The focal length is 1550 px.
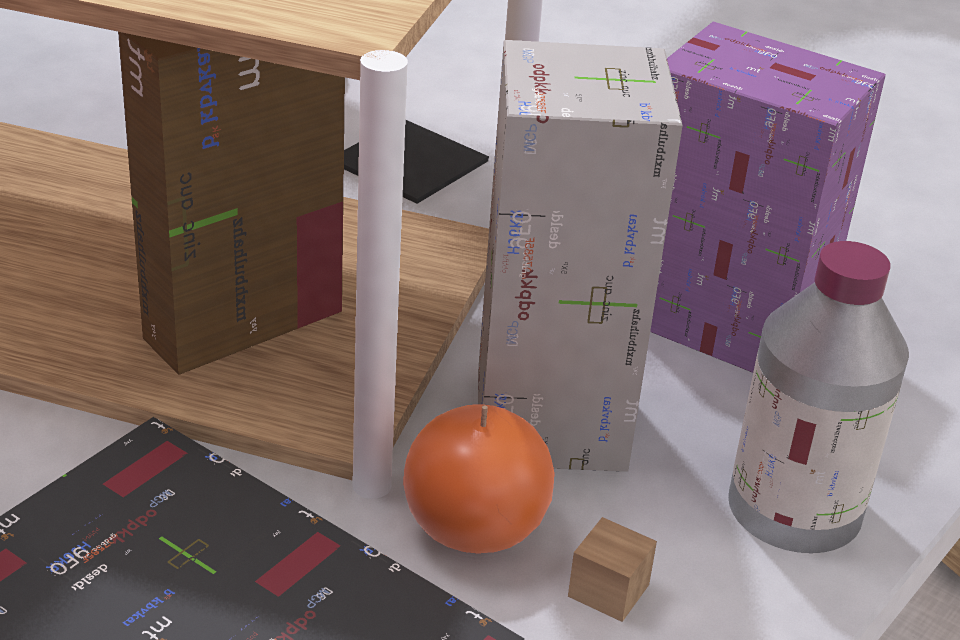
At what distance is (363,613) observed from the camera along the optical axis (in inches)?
25.59

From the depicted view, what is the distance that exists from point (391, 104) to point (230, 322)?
0.215 meters

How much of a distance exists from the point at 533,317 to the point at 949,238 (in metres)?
0.369

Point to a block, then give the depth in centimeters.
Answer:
(611, 569), 66.8 centimeters

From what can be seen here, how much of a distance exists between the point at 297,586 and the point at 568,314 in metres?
0.171

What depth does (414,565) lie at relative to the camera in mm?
701

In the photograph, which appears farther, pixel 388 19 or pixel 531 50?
pixel 531 50

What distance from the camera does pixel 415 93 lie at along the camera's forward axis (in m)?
1.068

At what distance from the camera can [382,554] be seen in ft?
2.227

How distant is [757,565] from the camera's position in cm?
71.4

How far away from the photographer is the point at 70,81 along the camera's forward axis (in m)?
1.051

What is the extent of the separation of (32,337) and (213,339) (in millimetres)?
97

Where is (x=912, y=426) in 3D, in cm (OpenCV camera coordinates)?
(22.4, 5.5, 80.5)

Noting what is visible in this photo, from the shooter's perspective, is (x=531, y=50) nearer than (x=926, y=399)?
Yes

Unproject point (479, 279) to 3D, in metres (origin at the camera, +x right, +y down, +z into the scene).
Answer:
(0.000, -0.023, 0.872)

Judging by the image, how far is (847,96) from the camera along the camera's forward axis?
0.760m

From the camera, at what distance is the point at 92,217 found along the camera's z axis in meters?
0.897

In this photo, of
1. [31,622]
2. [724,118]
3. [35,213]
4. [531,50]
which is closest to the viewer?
[31,622]
